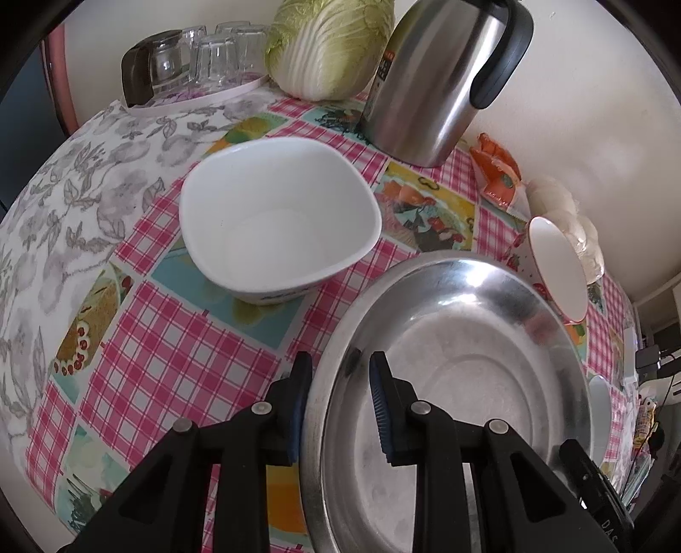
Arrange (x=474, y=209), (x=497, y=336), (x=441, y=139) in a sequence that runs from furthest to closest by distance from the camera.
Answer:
(x=474, y=209), (x=441, y=139), (x=497, y=336)

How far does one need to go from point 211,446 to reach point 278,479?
0.093 m

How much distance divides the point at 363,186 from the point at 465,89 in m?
0.179

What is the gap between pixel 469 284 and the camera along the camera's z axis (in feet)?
0.526

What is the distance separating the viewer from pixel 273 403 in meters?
0.082

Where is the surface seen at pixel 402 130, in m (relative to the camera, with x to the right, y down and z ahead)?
(0.069, -0.177, 0.241)

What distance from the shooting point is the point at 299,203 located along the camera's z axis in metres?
0.194

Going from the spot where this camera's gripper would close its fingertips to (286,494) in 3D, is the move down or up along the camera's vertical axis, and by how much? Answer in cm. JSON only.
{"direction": "down", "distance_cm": 9.1}

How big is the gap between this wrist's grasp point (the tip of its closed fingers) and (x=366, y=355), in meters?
0.016

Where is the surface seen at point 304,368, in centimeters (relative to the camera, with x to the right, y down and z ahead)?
(-1.4, 3.1, 10.1)

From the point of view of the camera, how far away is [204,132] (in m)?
0.227

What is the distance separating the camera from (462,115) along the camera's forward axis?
213 mm

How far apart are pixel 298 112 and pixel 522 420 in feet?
1.313

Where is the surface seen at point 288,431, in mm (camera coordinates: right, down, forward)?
(-16, 43, 72)

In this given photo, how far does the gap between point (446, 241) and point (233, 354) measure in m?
0.206

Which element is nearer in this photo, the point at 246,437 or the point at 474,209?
the point at 246,437

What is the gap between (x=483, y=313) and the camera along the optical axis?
166mm

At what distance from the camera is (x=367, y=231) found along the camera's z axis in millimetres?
141

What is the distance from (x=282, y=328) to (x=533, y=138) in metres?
0.500

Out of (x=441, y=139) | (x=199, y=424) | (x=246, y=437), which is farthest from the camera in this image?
(x=441, y=139)

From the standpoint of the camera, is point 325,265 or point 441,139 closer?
point 325,265

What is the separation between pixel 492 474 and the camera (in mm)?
51

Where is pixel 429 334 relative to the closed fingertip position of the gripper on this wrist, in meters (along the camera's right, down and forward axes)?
(0.056, -0.008, 0.023)

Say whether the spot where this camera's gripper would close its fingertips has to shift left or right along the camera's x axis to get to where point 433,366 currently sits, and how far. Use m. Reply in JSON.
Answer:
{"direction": "right", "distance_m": 0.058}

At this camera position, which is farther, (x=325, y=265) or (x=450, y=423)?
(x=325, y=265)

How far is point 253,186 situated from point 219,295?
81mm

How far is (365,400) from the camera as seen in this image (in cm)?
13.1
